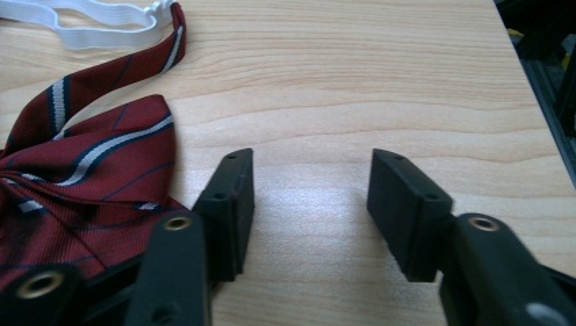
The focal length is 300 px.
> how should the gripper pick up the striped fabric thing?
pinch a fold of the cloth gently and lift slowly, since it's soft and floppy.
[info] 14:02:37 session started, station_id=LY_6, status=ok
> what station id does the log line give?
the log line gives the station id as LY_6.
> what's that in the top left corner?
a white looped band
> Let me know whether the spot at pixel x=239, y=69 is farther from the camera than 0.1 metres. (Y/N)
Y
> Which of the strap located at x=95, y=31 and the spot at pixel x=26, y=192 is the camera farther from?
the strap located at x=95, y=31
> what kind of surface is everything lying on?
it's a light tabletop with a wood grain look.
